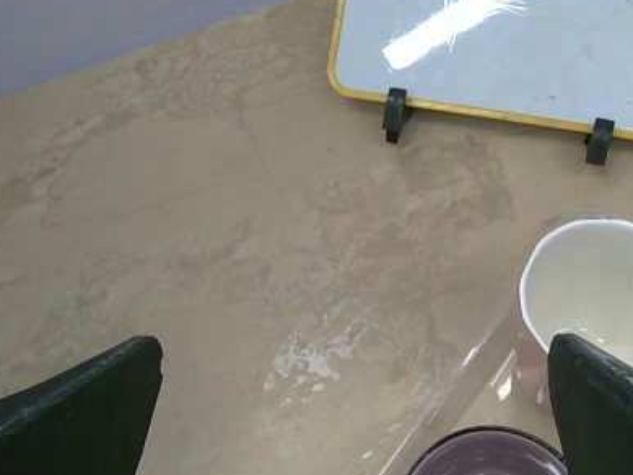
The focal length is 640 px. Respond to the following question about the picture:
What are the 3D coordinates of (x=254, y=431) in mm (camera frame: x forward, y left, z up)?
(398, 38, -121)

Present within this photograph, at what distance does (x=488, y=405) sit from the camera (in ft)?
1.22

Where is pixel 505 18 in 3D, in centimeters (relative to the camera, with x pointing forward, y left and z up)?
(43.8, -13.4, 15.5)

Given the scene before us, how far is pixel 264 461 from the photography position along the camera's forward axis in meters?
0.39

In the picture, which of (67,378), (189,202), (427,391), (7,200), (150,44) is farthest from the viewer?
(150,44)

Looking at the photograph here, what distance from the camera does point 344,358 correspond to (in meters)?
0.41

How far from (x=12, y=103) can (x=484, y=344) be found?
47.3cm

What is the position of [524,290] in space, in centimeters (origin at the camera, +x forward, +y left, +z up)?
(28.5, -9.7, -2.5)

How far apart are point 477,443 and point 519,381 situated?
104 millimetres

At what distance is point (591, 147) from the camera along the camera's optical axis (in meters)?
0.41

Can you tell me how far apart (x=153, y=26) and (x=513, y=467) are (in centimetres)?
49.4

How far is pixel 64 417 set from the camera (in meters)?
0.11

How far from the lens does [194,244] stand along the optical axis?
47.8 centimetres

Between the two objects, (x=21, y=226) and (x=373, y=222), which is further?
(x=21, y=226)

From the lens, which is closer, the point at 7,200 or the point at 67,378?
the point at 67,378

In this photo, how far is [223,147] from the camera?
52.0 cm

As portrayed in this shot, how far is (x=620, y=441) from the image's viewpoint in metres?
0.10

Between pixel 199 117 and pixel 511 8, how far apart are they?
26.4cm

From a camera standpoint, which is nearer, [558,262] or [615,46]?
[558,262]

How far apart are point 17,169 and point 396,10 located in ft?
1.12

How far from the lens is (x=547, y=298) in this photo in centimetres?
30.7

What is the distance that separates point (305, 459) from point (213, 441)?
6.0cm

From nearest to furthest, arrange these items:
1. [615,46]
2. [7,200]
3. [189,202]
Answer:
[615,46], [189,202], [7,200]
